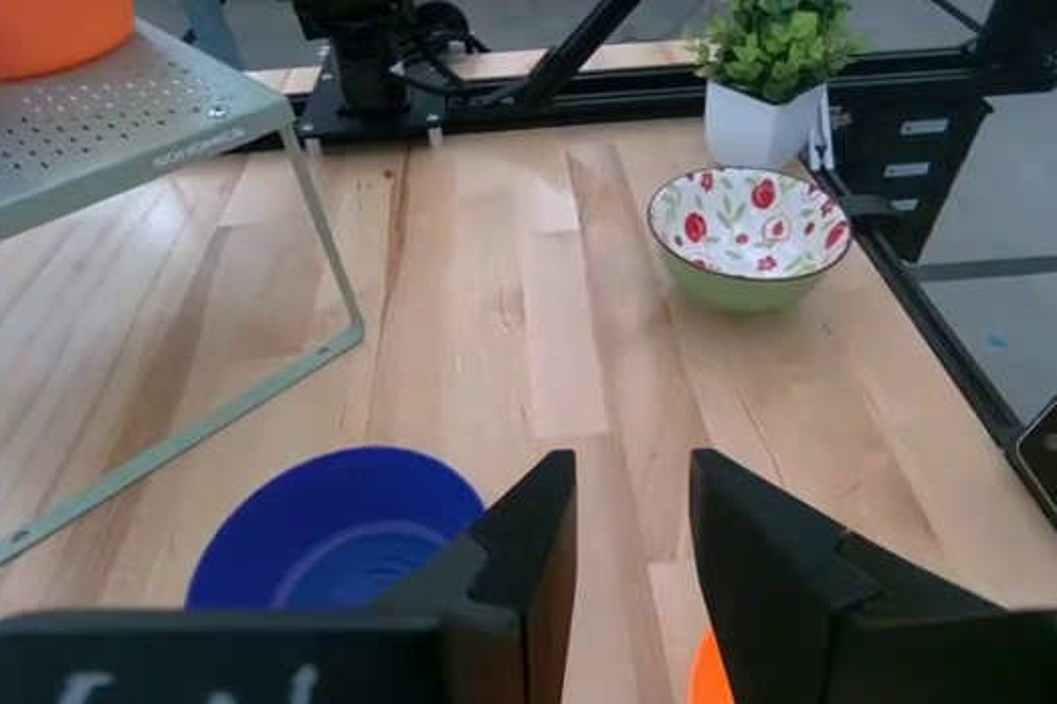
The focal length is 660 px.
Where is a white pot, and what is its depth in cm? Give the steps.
Position in the image: (758, 132)
Edges: (705, 124), (814, 128)
Size in pixels = sqrt((814 - 705)**2 + (128 - 124)**2) = 109 px
Real size ~ 8.5 cm
Depth = focal length * real size / size in pixels = 660 * 8.5 / 109 = 51.5 cm
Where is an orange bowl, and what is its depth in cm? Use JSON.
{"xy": [708, 694], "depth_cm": 22.8}
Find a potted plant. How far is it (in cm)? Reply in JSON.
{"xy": [777, 47], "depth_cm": 43.6}
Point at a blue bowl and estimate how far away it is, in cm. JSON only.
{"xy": [354, 516], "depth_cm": 30.5}
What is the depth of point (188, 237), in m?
0.488
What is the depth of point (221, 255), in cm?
47.1
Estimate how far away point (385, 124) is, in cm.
55.8
